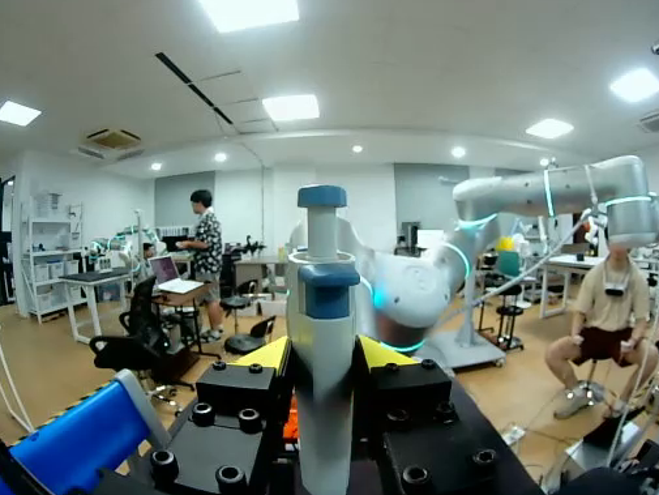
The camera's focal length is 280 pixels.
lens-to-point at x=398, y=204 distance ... 17.4 feet
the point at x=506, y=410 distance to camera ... 4.3 feet
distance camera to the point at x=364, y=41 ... 5.7 feet
